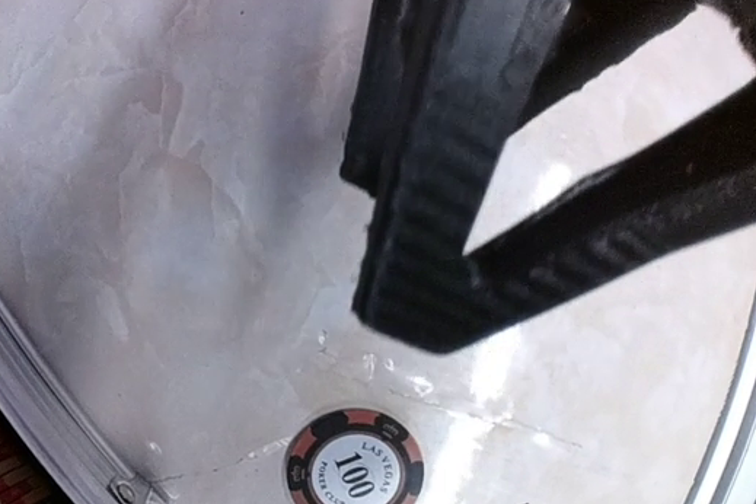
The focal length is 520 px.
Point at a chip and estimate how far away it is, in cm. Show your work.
Location: (354, 465)
Edges: (286, 472), (423, 472)
Span in pixels = 423 - 286 = 137 px
Real span ≈ 4.1 cm
Depth = focal length · real span / span in pixels = 520 · 4.1 / 137 = 15.6 cm
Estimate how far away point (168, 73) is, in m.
0.14
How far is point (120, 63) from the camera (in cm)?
13.9
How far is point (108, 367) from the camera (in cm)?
13.9
